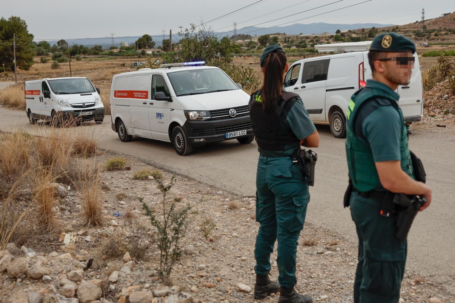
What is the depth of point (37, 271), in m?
3.604
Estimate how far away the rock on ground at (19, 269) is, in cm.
360.2
